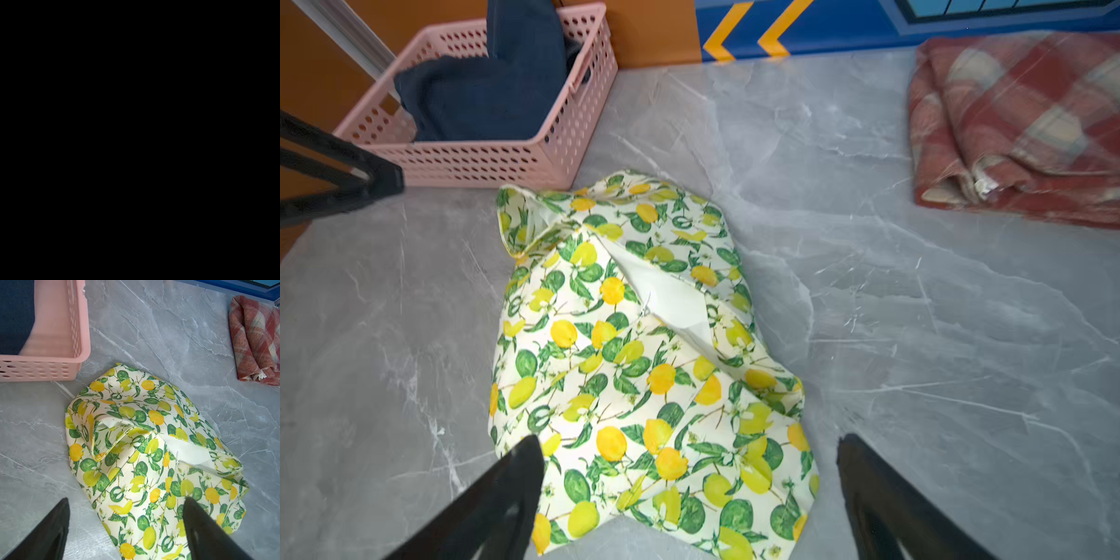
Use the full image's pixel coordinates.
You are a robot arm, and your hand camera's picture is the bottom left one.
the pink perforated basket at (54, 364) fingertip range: 17.2 centimetres.
